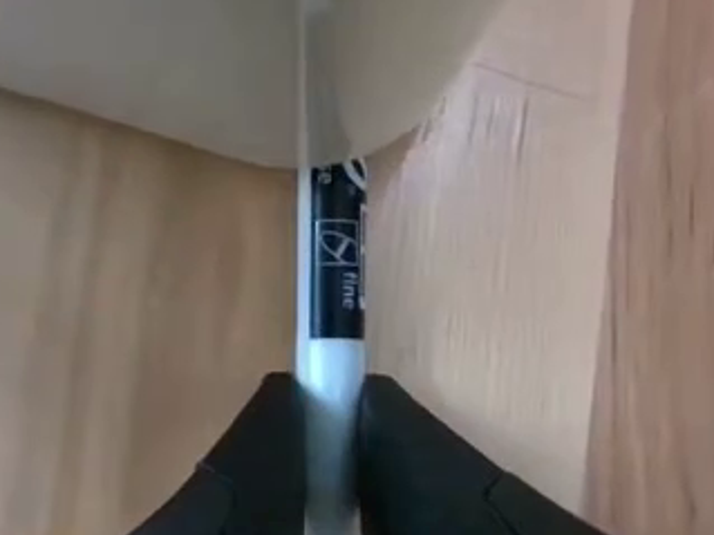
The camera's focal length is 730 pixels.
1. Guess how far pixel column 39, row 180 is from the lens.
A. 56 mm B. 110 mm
B
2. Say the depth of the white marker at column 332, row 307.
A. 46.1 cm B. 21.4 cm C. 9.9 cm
C
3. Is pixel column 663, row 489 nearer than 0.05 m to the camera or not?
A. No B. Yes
A
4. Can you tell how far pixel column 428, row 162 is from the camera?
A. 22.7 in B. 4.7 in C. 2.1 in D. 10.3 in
B
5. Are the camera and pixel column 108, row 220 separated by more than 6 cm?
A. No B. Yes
B
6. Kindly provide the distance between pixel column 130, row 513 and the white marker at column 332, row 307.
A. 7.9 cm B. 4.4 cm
B
